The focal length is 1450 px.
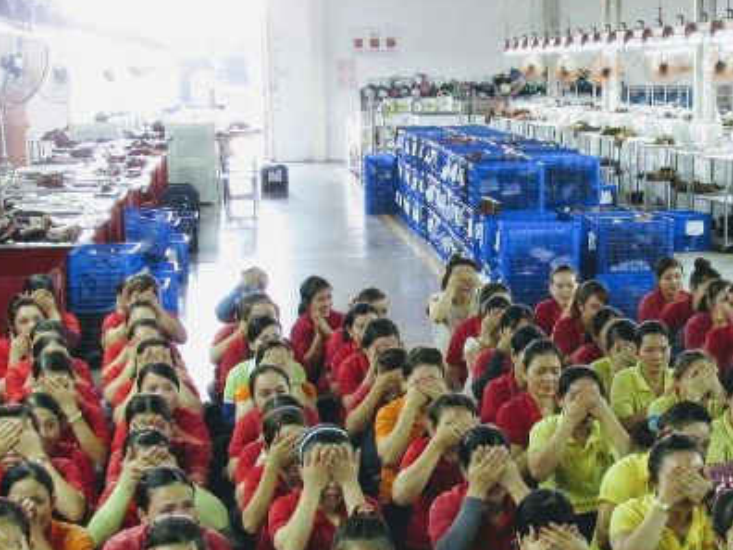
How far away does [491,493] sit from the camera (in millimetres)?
4986

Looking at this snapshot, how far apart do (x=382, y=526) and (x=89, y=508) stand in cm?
221

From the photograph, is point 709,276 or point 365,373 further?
point 709,276

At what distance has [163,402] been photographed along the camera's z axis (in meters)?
6.02

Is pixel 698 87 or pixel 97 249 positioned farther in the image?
pixel 698 87

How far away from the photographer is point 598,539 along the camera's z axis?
5175 millimetres

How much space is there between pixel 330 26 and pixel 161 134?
6682 mm

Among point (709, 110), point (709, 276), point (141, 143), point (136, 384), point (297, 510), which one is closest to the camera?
point (297, 510)

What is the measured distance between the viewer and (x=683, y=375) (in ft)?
20.6

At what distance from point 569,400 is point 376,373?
1.47 m

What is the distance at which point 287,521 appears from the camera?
16.5ft

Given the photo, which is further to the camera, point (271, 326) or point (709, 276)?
point (709, 276)

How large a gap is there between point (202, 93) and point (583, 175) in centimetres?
1834

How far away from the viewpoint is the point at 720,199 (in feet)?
51.3

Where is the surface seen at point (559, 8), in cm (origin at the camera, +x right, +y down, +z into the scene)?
(401, -550, 2997)

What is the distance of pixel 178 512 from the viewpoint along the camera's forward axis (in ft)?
15.6

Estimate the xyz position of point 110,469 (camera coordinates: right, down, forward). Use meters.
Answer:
(-1.01, 0.78, 5.83)

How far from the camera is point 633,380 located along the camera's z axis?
266 inches

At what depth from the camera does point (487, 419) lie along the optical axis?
21.7ft

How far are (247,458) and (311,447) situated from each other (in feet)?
4.02

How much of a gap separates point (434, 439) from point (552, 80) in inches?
697

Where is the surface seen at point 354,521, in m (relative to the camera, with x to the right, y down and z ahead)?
(-0.03, 0.71, 4.17)

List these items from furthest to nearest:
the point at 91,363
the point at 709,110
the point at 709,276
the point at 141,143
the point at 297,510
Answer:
the point at 141,143
the point at 709,110
the point at 91,363
the point at 709,276
the point at 297,510
